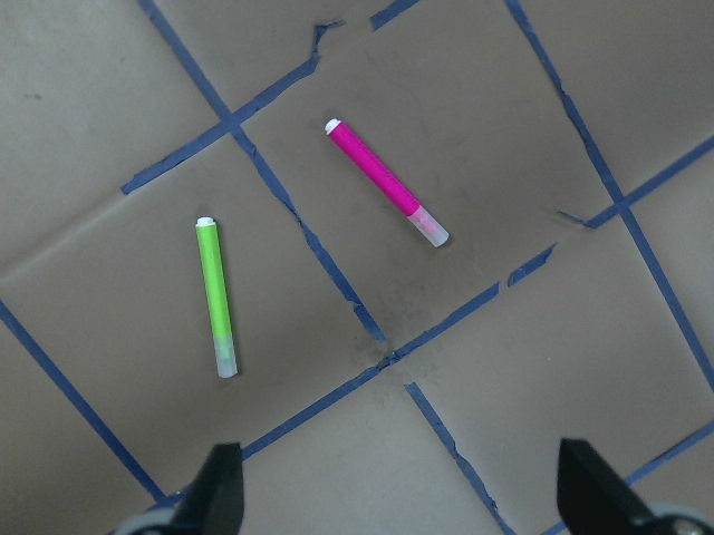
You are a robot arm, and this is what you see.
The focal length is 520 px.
Find the gripper displacement, left-right and up-down in the camera view, that aligns it with the pink pen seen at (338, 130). (in cm) Answer in JSON. Count left and down as positive.
Answer: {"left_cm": 2.9, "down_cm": -14.3}
In gripper-forward terms, how far away is the pink pen from the tips (cm)? Answer in JSON.
Answer: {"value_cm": 25.8}
